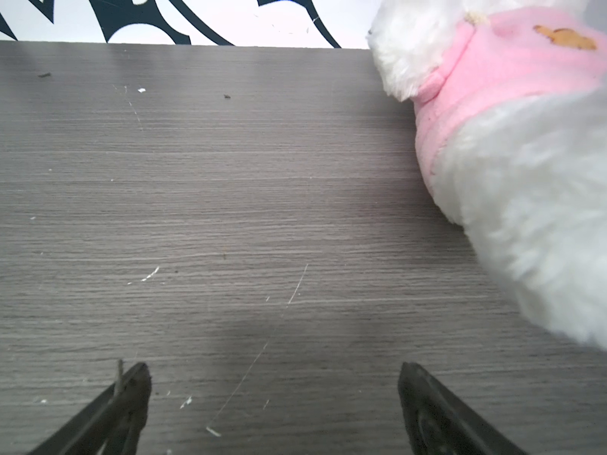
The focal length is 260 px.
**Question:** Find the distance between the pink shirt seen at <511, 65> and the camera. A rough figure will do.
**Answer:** It's about 13 cm away.

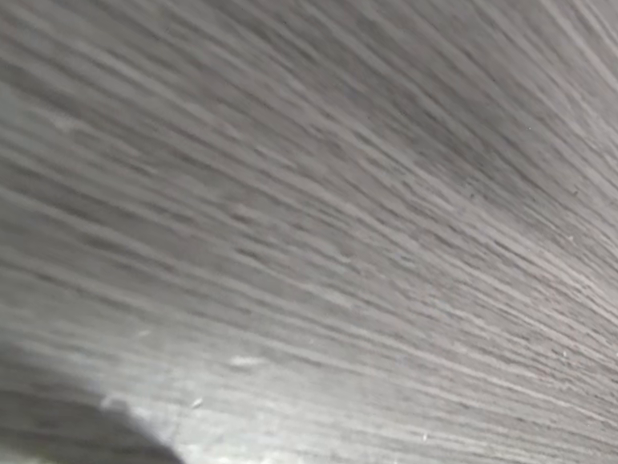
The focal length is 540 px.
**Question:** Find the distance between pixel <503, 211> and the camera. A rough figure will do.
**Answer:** It's about 12 cm away.

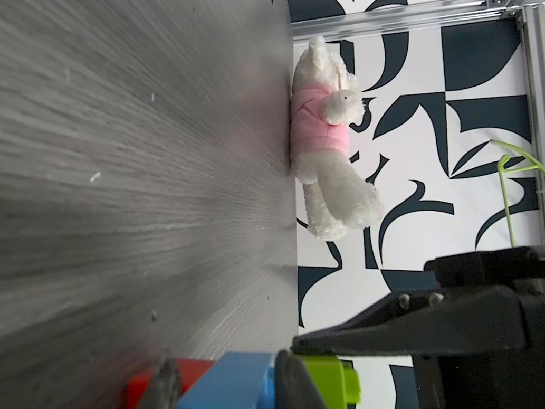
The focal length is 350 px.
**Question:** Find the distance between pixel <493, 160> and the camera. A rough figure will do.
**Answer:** It's about 70 cm away.

